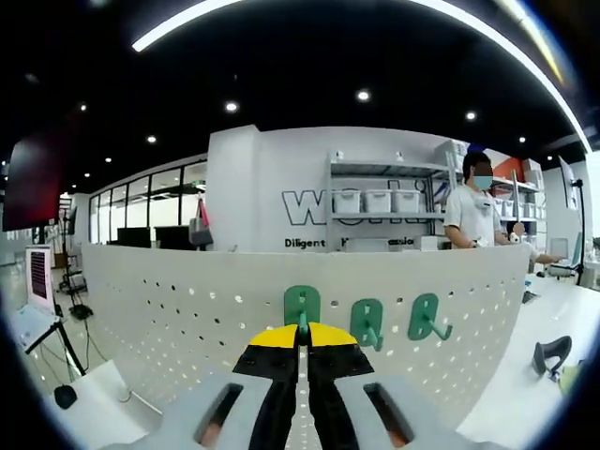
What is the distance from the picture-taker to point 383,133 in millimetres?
2496

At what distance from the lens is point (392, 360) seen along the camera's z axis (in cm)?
13.8

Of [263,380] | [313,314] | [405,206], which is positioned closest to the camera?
[263,380]

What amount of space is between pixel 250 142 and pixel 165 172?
2451 millimetres

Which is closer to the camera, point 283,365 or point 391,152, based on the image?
point 283,365

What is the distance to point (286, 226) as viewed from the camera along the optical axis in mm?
2630

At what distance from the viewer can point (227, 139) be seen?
97.11 inches

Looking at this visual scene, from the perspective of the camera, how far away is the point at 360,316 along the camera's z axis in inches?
5.53

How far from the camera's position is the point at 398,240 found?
243.5cm

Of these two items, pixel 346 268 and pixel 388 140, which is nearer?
pixel 346 268

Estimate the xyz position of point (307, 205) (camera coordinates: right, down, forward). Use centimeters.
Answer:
(6.3, -34.1, 260.2)

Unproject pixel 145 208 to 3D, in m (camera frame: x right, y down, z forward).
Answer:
(-3.631, -0.532, 3.493)

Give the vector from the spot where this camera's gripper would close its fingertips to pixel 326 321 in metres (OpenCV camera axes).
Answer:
(0.007, 0.015, 0.017)

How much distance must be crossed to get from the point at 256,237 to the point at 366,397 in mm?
2621

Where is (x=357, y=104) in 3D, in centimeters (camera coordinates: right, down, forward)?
(79.2, -185.1, 237.8)

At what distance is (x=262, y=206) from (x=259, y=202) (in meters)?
0.087

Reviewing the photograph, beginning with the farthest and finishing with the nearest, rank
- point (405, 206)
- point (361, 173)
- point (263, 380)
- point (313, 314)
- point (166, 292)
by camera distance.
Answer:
1. point (361, 173)
2. point (405, 206)
3. point (166, 292)
4. point (313, 314)
5. point (263, 380)

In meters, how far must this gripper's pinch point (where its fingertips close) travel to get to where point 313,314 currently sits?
0.016

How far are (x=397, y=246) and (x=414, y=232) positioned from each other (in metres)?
0.316

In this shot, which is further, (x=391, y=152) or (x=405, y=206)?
(x=391, y=152)

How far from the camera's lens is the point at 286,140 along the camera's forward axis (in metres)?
2.632

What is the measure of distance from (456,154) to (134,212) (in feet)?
20.929

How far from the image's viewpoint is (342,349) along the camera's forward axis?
80 mm

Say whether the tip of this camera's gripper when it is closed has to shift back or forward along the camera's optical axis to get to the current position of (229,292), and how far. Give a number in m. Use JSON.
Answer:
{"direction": "forward", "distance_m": 0.026}

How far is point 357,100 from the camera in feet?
7.533

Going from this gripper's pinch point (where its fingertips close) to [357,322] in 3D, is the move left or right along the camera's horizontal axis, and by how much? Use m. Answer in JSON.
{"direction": "right", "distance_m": 0.032}

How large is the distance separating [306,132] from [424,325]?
289.5cm
